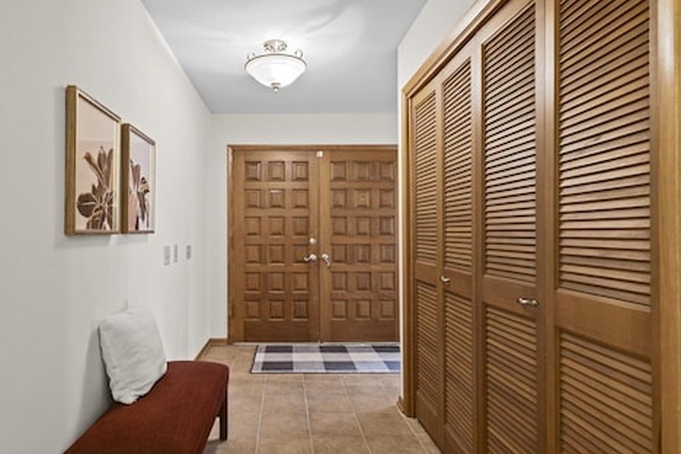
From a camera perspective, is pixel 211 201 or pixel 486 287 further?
pixel 211 201

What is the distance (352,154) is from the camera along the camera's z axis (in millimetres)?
5148

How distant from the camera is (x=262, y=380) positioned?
145 inches

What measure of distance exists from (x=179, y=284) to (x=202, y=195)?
1.35 metres

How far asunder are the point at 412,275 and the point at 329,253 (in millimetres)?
2135

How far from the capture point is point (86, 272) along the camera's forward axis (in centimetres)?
177

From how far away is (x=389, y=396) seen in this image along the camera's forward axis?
3.42 meters

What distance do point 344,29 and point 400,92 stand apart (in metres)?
0.55

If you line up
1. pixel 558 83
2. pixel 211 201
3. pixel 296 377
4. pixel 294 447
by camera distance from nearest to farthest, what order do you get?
pixel 558 83 < pixel 294 447 < pixel 296 377 < pixel 211 201

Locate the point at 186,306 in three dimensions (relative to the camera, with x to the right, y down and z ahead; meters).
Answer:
(-1.29, 0.66, 3.75)

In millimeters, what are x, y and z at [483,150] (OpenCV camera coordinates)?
(594, -320, 2037)

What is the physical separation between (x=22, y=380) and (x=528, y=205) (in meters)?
1.73

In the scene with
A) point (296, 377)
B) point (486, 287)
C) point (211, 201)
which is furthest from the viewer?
point (211, 201)

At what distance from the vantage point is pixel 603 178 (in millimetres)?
1314

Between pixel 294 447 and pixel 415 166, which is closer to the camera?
pixel 294 447

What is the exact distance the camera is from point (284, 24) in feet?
9.30

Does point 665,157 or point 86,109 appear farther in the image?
point 86,109

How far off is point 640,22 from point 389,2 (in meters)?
1.74

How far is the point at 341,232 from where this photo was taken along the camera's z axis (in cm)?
510

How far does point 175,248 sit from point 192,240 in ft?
2.34

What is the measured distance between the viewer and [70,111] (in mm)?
1614

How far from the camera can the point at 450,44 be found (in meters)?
2.31

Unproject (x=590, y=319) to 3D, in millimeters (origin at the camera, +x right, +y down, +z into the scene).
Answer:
(677, 254, 1350)
